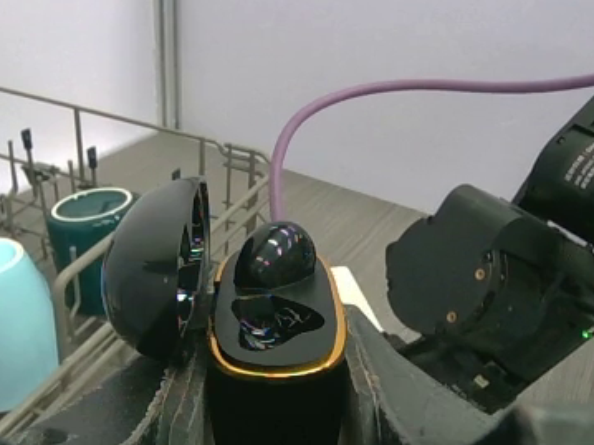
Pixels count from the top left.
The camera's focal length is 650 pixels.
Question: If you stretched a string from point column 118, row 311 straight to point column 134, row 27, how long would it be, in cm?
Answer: 93.3 centimeters

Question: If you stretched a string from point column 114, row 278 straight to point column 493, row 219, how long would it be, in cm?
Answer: 20.2 centimeters

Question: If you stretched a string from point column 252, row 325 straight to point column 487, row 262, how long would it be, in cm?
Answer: 17.5 centimeters

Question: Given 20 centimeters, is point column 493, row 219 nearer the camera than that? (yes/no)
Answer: no

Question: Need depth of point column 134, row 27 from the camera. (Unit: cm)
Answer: 95.6 centimeters

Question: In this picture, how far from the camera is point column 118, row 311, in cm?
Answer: 9.8 centimeters

